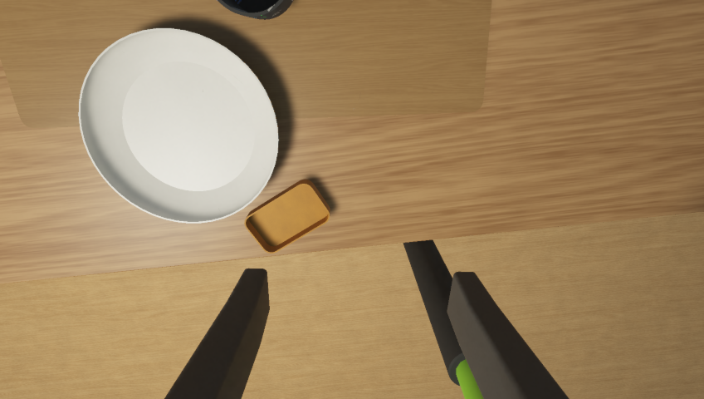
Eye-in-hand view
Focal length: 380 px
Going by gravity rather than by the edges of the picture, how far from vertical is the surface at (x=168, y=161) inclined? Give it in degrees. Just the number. 90
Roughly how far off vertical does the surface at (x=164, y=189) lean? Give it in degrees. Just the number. 66
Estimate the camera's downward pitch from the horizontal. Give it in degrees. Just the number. 69
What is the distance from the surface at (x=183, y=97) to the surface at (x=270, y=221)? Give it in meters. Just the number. 0.22
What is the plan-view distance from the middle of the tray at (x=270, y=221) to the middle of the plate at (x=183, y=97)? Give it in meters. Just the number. 0.19
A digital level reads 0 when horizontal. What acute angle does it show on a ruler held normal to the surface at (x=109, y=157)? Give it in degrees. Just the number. 52
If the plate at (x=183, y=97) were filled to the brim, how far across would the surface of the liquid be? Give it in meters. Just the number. 0.26
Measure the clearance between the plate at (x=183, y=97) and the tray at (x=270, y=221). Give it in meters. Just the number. 0.02
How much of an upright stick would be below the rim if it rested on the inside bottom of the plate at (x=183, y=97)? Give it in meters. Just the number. 0.03
